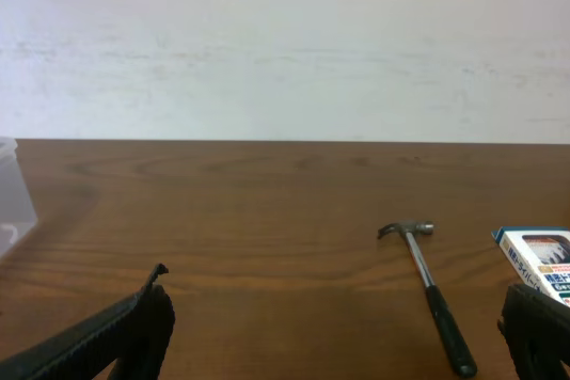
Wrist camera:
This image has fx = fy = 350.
- the container at (15, 214) ahead of fingertips along the gripper's pointing direction: 23.4 cm
- the container at (15, 214) sideways distance from gripper: 32.9 cm left
